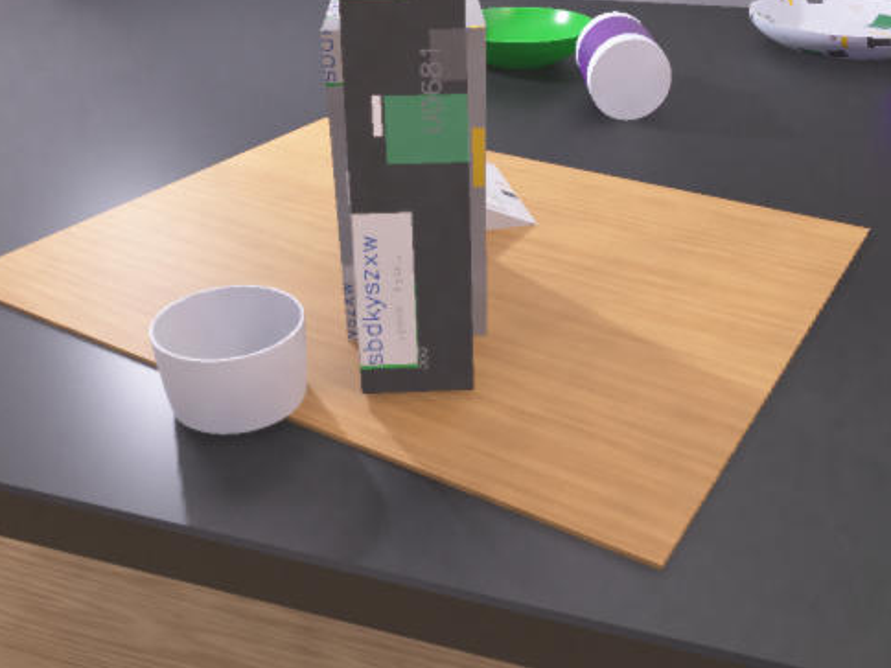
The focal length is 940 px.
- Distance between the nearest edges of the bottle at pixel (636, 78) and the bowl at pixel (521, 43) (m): 0.006
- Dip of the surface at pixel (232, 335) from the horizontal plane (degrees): 84
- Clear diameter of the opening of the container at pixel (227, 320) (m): 0.056
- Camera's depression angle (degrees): 31
